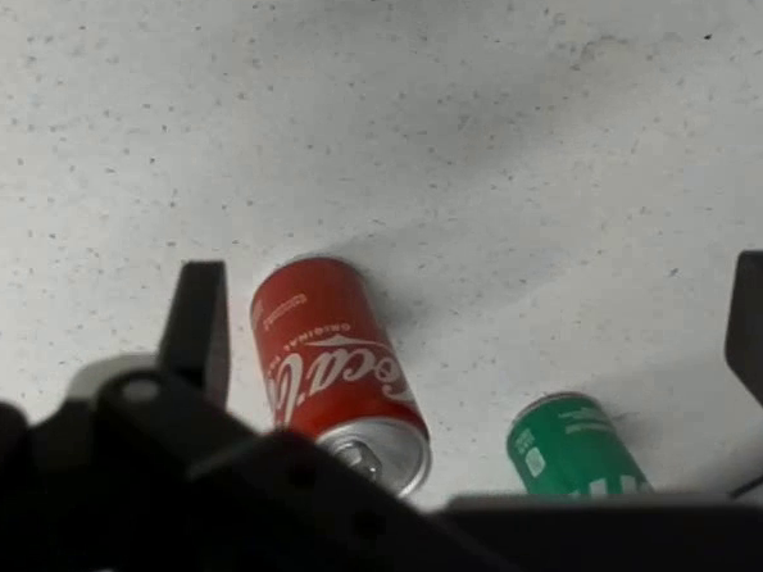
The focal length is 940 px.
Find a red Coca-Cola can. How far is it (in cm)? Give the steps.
Position in the image: (336, 384)
Endpoints: (272, 410), (396, 357)
Size in the image = √((396 − 272)² + (410 − 357)²) = 135 px
Real size ≈ 5.3 cm
Distance from the camera = focal length × real size ÷ size in the image = 940 × 5.3 ÷ 135 = 36.9 cm
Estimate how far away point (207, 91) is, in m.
0.372
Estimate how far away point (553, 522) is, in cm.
9.2
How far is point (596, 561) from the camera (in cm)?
8.7
